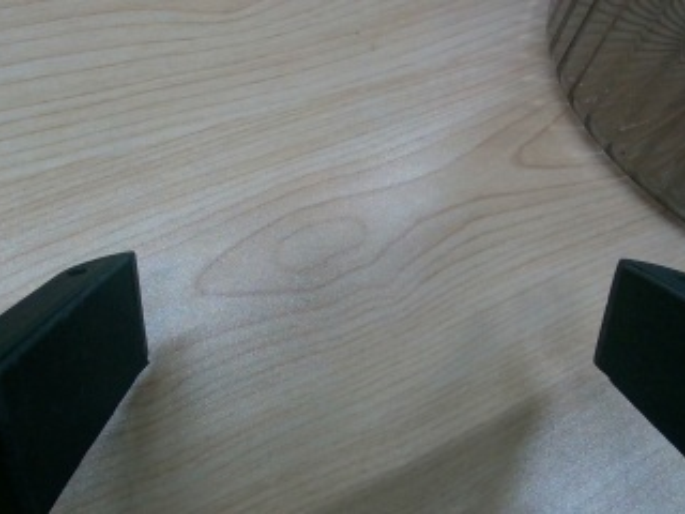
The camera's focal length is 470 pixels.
1. Quick one: how much further out is the surface at (362, 114) than the surface at (3, 251), in cm?
3.5 cm
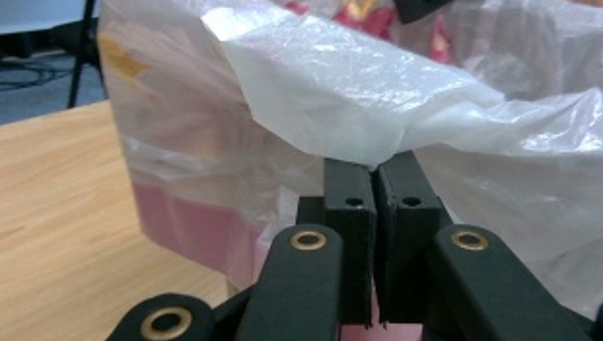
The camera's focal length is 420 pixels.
2. Quick one: how much further out is the surface at (183, 113) than the surface at (302, 63), in cm?
5.1 cm
